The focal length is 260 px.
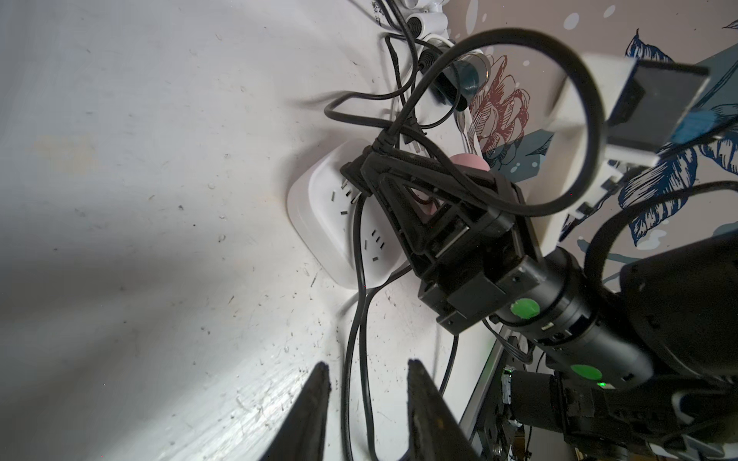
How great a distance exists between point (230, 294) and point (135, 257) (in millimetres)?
46

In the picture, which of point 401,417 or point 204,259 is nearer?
point 204,259

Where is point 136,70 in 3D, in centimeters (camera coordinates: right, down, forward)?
(-12.0, -7.5, 13.4)

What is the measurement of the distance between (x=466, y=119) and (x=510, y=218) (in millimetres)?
442

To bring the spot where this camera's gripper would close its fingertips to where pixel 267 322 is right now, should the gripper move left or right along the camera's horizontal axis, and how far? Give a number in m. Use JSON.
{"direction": "left", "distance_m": 0.061}

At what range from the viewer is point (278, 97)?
19.5 cm

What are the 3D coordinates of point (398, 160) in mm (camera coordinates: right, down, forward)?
(18, -36, 154)

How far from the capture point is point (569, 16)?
473 mm

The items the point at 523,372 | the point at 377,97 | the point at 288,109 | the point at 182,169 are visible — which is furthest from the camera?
the point at 523,372

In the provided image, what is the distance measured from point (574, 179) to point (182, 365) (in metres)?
0.204

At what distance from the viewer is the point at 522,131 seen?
1.831ft

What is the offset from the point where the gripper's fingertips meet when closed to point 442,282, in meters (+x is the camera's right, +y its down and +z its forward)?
(0.044, -0.019, 0.057)

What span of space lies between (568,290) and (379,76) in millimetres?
281

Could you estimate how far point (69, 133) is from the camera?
0.367ft

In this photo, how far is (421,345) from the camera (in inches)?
10.48

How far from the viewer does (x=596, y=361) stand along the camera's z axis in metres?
0.154

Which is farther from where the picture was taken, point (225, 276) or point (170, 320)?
point (225, 276)

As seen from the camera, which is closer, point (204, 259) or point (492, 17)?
point (204, 259)

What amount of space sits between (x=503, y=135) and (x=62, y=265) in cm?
67.8

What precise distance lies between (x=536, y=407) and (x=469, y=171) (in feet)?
1.119

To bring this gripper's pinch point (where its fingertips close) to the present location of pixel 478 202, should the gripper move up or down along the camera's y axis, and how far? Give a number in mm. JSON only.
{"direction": "up", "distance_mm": 62}

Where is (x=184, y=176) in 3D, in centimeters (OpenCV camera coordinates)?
(-9.9, -2.5, 14.0)

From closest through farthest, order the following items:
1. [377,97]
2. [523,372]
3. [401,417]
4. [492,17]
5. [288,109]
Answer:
[288,109]
[401,417]
[377,97]
[523,372]
[492,17]

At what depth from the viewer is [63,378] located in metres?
0.099

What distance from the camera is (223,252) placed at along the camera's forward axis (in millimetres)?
148

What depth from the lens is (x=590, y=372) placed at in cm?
16.0

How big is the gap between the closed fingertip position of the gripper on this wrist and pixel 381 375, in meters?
0.142
